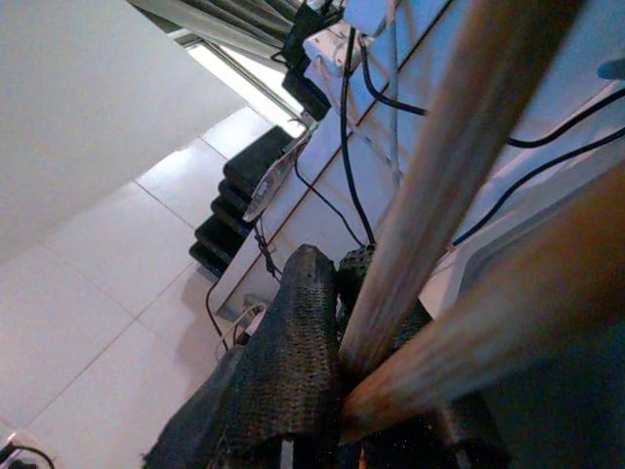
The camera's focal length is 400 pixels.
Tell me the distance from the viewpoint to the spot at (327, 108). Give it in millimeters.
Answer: 545 millimeters
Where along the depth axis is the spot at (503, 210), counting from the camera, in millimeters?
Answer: 444 millimeters
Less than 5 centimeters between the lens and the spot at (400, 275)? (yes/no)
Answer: no
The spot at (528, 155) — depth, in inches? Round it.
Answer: 16 inches
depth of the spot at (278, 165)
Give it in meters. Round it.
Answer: 0.53 meters
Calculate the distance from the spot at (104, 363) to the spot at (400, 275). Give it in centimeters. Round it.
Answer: 89 centimeters
